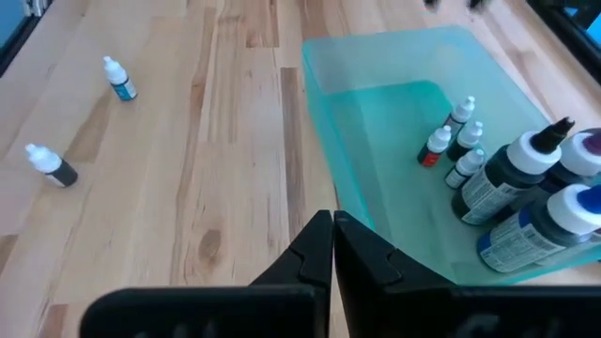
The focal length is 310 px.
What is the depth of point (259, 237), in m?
0.257
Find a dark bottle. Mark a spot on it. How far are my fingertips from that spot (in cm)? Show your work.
Where the fingertips would meet: pixel (335, 222), depth ~ 10.9 cm
Dark bottle: pixel (518, 164), depth ~ 20.5 cm
Ahead = object depth - fingertip depth = 20.5 - 10.9 = 9.6 cm
Right of the fingertips ~ 13.4 cm
Down from the fingertips ~ -2.2 cm
Straight-line distance = sqrt(ahead**2 + right**2 + down**2) = sqrt(9.6**2 + 13.4**2 + (-2.2)**2) = 16.6 cm
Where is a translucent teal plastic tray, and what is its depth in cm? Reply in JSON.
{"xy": [389, 80], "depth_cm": 36.3}
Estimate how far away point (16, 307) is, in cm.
21.8
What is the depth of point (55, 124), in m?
0.308
